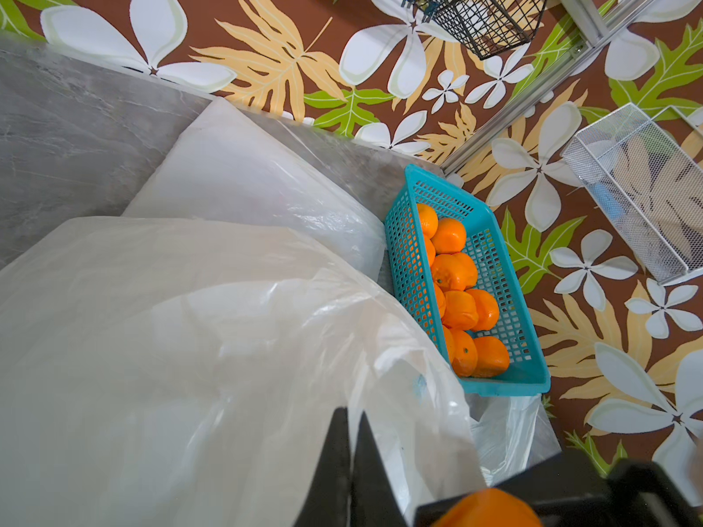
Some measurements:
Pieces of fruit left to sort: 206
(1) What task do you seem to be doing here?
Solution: Moving oranges between a bag and basket
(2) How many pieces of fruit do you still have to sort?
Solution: There are 206 pieces of fruit left to sort.
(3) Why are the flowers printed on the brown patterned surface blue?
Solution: They aren't blue; the printed flowers are white.
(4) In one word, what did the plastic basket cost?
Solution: Unknown
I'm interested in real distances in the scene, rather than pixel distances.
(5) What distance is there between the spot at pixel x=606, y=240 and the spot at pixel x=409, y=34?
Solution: about 20.9 in
